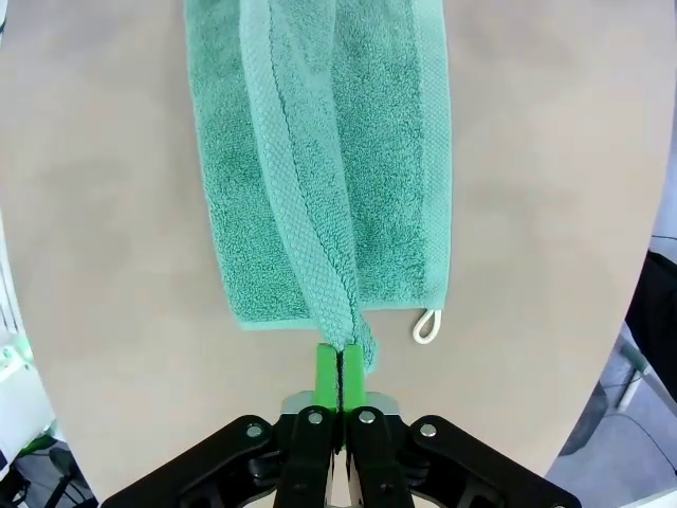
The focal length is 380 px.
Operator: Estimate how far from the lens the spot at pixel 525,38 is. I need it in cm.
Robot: It's 21.3 cm away.
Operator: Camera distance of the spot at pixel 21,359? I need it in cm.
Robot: I'd say 46.0 cm.
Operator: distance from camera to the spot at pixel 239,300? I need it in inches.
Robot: It's 11.0 in away.
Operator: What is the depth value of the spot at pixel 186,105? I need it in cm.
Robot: It's 23.2 cm away.
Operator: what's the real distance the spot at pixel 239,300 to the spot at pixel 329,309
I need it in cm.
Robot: Estimated: 15.4 cm.
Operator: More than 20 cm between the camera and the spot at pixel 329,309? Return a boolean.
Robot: False
